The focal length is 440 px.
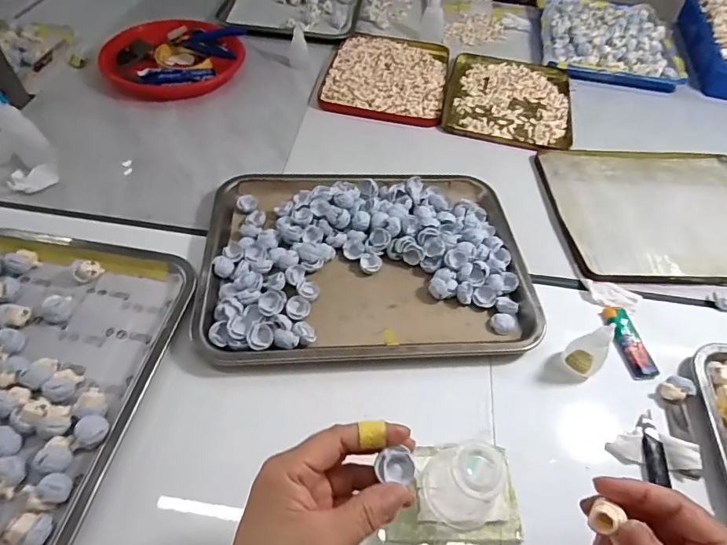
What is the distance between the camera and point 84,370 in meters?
0.41

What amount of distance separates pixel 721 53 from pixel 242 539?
3.228ft

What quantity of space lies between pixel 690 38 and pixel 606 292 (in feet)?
2.16

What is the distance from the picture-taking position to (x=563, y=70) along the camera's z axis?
77.0cm

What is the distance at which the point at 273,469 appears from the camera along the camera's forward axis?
0.24 meters

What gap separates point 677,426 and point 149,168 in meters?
0.66

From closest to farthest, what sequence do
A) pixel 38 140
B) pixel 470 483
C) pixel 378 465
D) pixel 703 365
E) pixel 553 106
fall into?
pixel 378 465 < pixel 470 483 < pixel 703 365 < pixel 38 140 < pixel 553 106

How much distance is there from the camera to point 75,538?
1.047 ft

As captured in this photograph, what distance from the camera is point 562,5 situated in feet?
2.96

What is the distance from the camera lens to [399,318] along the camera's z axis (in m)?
0.46

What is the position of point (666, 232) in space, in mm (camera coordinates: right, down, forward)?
(387, -51, 560)

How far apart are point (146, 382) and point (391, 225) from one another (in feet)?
0.95

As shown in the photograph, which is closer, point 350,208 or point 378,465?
point 378,465

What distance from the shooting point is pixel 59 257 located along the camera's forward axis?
49.9 cm

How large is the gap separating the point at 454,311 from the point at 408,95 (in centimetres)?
40.2

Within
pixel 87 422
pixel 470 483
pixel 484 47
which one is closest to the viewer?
pixel 470 483

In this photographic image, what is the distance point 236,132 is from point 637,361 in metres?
0.58

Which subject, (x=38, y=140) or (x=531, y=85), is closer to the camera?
(x=38, y=140)

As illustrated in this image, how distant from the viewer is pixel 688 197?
60.3 cm

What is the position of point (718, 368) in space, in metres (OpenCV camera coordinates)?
(0.344, 0.093, 0.426)

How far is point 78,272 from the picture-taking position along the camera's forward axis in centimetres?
46.1

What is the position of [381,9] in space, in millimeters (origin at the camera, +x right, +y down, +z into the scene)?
(38, -539, 902)

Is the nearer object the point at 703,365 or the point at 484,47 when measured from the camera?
the point at 703,365
